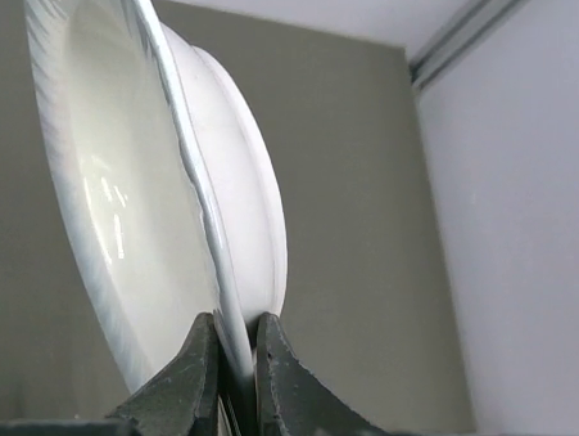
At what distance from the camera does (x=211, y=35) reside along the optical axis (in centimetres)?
49.1

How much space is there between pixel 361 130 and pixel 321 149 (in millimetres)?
56

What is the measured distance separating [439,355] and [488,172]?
189 millimetres

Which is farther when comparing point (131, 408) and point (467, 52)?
point (467, 52)

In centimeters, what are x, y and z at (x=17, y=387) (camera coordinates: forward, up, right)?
(31.9, -11.4, -18.4)

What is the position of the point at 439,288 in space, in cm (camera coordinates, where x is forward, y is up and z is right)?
(49.6, -6.9, 14.6)

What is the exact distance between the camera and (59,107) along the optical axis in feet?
0.65

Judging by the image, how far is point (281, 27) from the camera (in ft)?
1.74

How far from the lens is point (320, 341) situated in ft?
1.39

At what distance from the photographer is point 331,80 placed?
1.750 feet

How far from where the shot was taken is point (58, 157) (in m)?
0.21

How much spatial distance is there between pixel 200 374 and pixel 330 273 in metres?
0.36

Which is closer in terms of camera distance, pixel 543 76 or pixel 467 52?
pixel 543 76

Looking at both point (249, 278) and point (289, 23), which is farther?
point (289, 23)

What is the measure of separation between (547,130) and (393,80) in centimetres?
17.2

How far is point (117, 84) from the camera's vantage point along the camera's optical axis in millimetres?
177

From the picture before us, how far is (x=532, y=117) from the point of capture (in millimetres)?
480

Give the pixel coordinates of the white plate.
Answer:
(139, 202)
